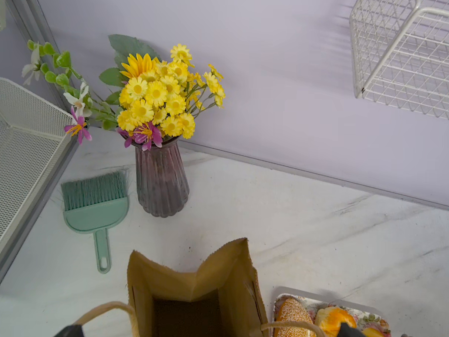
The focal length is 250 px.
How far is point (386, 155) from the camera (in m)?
0.53
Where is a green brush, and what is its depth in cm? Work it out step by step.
Location: (96, 200)
Opposite edges: (92, 178), (102, 273)
Size in the image = √((102 - 92)² + (273 - 178)²) = 96 px
True size ≈ 18.9 cm
Depth = focal length · true size / size in the image = 250 · 18.9 / 96 = 49.2 cm
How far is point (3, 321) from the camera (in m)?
0.40
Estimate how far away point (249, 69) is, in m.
0.44
